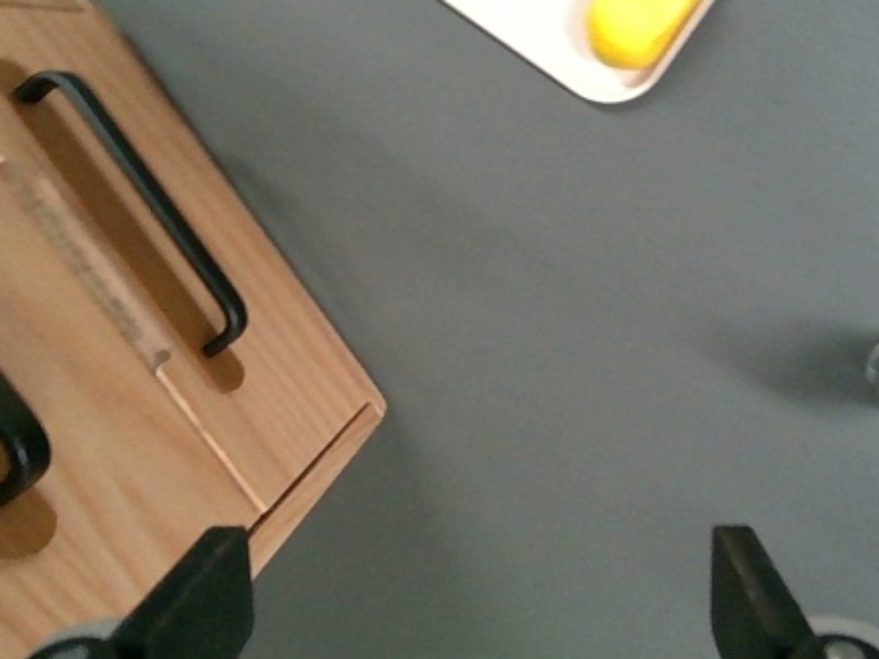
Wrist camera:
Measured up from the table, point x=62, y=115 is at 113 millimeters.
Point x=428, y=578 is 0 millimeters above the table.
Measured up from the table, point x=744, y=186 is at 0 millimeters.
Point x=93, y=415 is 217 millimeters above the table.
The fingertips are 361 millimeters off the table.
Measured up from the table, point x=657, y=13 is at 48 millimeters.
